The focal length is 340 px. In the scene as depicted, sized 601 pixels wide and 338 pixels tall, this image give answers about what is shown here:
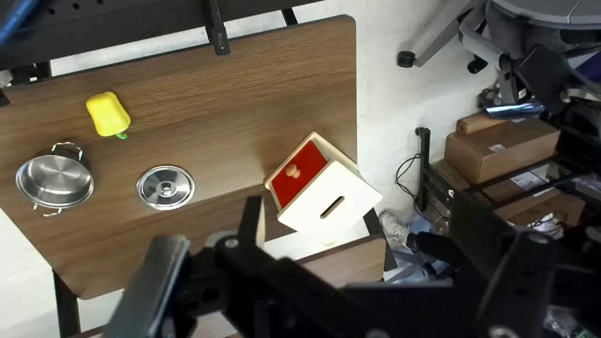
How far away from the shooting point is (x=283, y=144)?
63.8cm

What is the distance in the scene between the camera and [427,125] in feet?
4.963

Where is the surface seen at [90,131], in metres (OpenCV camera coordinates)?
(-0.322, -0.060, 0.525)

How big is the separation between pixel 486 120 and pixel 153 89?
1.427 meters

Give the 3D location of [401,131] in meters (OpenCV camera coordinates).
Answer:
(0.430, -0.170, 1.487)

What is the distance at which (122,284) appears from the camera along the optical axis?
2.369 feet

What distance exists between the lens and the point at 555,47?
791 mm

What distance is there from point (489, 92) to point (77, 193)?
152.5cm

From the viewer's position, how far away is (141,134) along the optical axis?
55.0cm

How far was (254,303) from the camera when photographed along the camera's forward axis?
3.74 inches

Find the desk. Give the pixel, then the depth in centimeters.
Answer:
(225, 107), 56.4 centimeters

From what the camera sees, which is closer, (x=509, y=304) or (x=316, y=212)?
(x=509, y=304)

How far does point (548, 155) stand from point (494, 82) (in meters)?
0.377

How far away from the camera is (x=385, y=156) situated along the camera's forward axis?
1.541 metres

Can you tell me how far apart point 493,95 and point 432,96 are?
0.274 meters

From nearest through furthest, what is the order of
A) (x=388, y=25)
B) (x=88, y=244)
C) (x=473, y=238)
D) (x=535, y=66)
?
(x=473, y=238) → (x=88, y=244) → (x=535, y=66) → (x=388, y=25)

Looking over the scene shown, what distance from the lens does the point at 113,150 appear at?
55.4 centimetres

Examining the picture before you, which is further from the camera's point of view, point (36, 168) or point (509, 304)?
point (36, 168)
